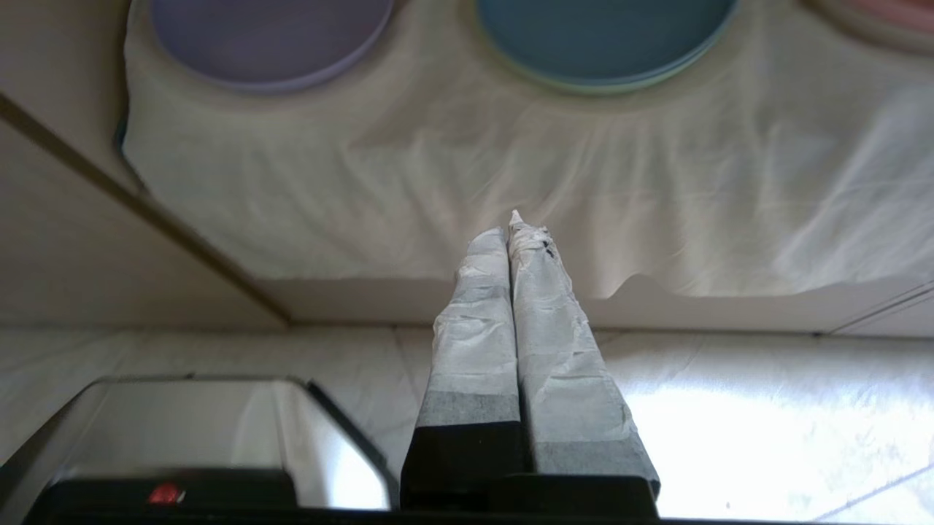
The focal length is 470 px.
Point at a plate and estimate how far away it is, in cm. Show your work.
Location: (271, 40)
Endpoints: (163, 47), (371, 47)
Span in pixels = 371 - 163 = 208 px
Physical span ~ 16.1 cm
Distance = focal length * physical span / span in pixels = 470 * 16.1 / 208 = 36.4 cm
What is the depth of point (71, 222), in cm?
41.7
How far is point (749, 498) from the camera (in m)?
0.64
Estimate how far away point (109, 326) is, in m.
0.79
